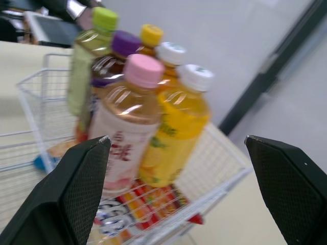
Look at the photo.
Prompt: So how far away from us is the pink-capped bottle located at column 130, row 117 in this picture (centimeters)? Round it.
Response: 17 centimeters.

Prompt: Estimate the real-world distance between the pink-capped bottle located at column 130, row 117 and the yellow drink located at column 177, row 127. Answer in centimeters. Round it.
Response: 8 centimeters.

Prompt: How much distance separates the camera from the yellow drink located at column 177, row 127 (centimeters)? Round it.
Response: 23 centimeters.

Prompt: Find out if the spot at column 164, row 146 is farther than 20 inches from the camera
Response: No.

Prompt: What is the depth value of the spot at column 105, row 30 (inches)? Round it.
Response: 11 inches.

